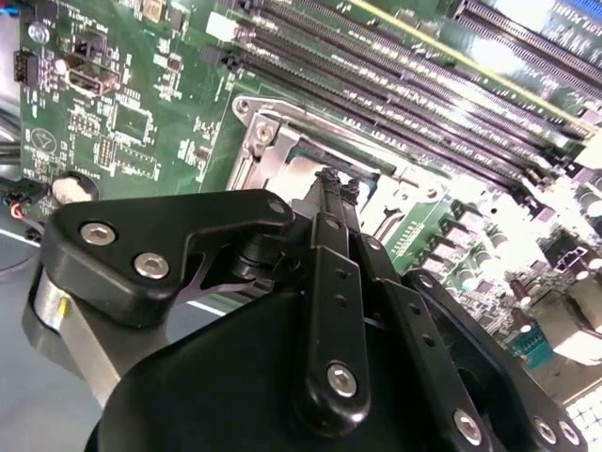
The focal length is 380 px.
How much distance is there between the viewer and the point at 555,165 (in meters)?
0.149

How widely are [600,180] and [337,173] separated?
11.6 cm

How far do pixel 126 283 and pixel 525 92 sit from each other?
15.5 centimetres

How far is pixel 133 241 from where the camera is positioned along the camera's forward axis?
0.247ft

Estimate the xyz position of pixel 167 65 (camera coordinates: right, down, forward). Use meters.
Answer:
(-0.055, -0.066, 0.154)

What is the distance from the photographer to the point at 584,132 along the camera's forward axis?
144 mm

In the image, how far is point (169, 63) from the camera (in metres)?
0.153

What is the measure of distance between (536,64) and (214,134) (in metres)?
0.130

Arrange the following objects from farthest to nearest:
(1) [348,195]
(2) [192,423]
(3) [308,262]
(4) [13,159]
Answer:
(4) [13,159], (1) [348,195], (3) [308,262], (2) [192,423]

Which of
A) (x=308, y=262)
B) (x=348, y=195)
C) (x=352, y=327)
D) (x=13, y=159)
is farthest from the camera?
(x=13, y=159)

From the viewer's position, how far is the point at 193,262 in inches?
3.77

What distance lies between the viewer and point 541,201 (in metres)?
0.155

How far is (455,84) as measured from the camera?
0.473 feet

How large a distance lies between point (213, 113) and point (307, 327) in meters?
0.121

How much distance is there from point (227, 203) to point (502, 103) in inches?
4.62

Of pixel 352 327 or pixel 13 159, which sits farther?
pixel 13 159

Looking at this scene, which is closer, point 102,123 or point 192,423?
point 192,423

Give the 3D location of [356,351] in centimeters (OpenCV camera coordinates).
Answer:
(1.1, 2.4, 7.0)

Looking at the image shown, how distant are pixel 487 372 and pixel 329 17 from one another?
0.409 ft

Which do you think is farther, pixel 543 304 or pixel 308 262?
pixel 543 304

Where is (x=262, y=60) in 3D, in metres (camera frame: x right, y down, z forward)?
(-0.014, -0.064, 0.146)

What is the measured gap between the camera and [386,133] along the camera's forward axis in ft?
0.519

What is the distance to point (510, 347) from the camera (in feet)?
0.739
